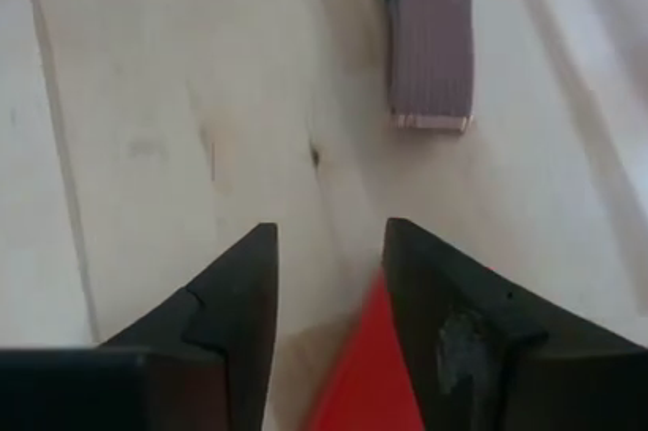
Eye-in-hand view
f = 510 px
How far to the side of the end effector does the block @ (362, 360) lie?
1.1 cm right
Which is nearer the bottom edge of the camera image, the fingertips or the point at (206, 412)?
the point at (206, 412)
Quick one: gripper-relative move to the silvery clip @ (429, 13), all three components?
3.1 cm right, 4.2 cm up, 6.2 cm forward
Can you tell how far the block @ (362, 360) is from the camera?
around 14.6 cm
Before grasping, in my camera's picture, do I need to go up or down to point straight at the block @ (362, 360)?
down
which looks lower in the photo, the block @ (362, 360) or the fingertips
the block @ (362, 360)
